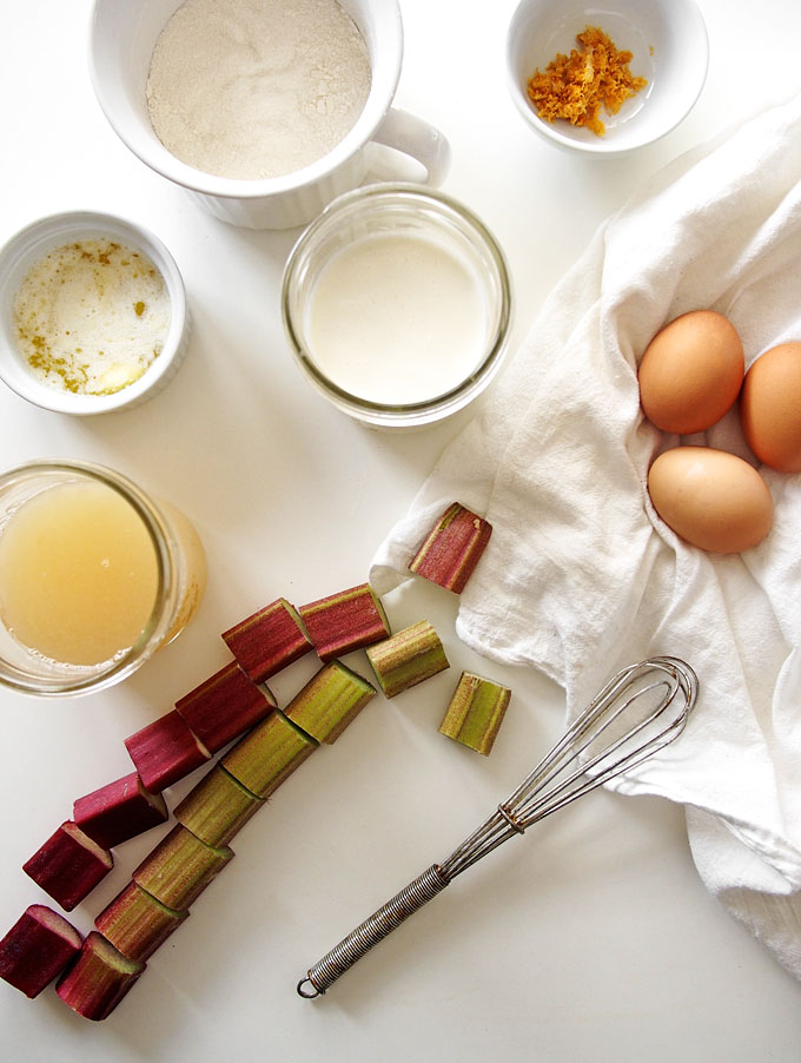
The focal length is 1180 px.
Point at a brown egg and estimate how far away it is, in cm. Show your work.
Location: (710, 499)
Edges: (651, 466), (768, 530)
Span in the image = √((768 − 651)² + (530 − 466)²) = 133 px
True span ≈ 5.3 cm
Depth = focal length × true span / span in the image = 1180 × 5.3 / 133 = 47.0 cm
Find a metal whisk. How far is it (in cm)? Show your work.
Location: (542, 791)
Edges: (298, 992), (690, 671)
Span in the image = √((690 − 298)² + (992 − 671)²) = 507 px
True span ≈ 21.7 cm
Depth = focal length × true span / span in the image = 1180 × 21.7 / 507 = 50.5 cm
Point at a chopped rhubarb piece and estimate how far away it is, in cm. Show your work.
Location: (224, 707)
Edges: (187, 725), (267, 691)
Span in the image = √((267 − 187)² + (725 − 691)²) = 87 px
True span ≈ 3.7 cm
Depth = focal length × true span / span in the image = 1180 × 3.7 / 87 = 50.2 cm
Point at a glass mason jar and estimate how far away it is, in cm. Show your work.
Location: (397, 304)
Edges: (376, 184), (418, 427)
Span in the image = √((418 − 376)² + (427 − 184)²) = 247 px
True span ≈ 9.9 cm
Depth = focal length × true span / span in the image = 1180 × 9.9 / 247 = 47.3 cm
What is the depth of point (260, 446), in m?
0.517
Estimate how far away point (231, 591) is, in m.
0.519
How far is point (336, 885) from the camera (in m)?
0.519
